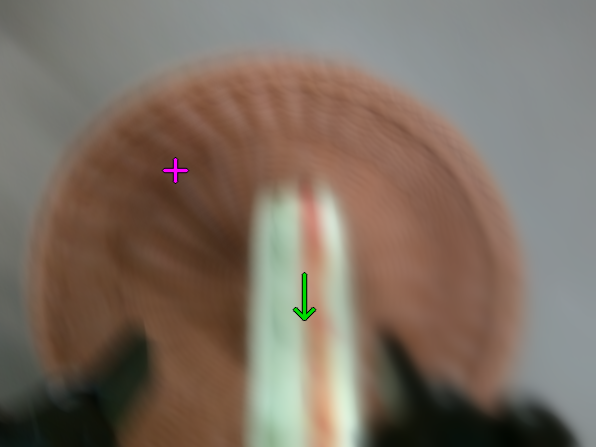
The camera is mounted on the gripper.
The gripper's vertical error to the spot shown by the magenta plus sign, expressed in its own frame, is 0.066m up.
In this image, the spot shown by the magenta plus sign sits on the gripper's left.
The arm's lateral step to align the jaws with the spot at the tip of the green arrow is 0.016m right.
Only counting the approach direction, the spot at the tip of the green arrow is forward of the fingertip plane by 0.026m.
